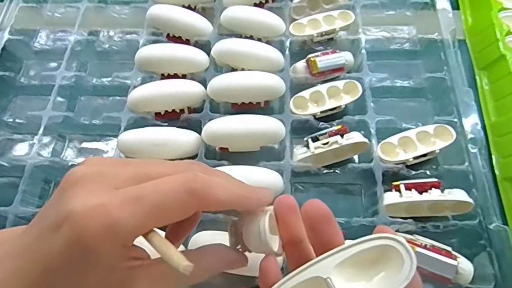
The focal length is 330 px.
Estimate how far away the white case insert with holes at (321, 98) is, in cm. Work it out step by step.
Edges: (290, 109), (361, 87)
Physical span ≈ 6.7 cm
Span in the image = √((361 - 290)² + (109 - 87)²) = 74 px
Distance from the camera = focal length · physical span / span in the image = 330 · 6.7 / 74 = 29.9 cm
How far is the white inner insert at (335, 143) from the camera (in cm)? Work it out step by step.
Edges: (292, 160), (362, 135)
Physical span ≈ 6.3 cm
Span in the image = √((362 - 292)² + (160 - 135)²) = 74 px
Distance from the camera = focal length · physical span / span in the image = 330 · 6.3 / 74 = 28.1 cm
